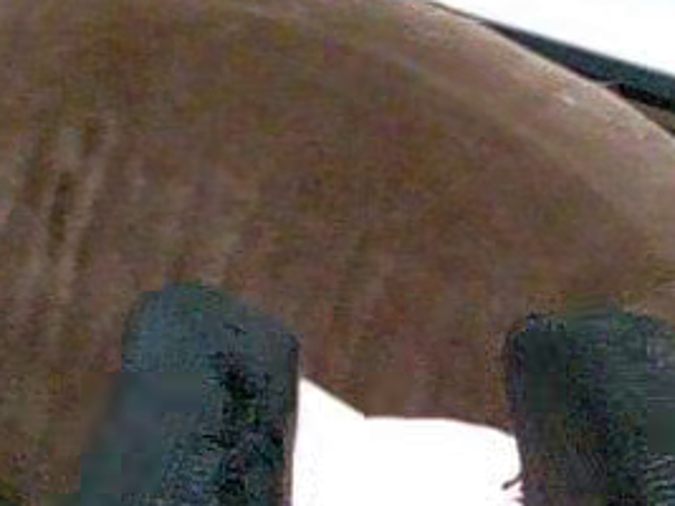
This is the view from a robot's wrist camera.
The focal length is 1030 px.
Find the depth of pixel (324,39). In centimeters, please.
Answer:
55.0 cm
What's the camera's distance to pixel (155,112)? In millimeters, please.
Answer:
566 mm
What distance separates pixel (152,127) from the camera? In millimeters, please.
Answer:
565 mm
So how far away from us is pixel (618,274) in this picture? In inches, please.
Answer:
17.2 in
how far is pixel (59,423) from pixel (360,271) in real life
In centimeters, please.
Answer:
21.4 cm
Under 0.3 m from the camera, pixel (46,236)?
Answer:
No
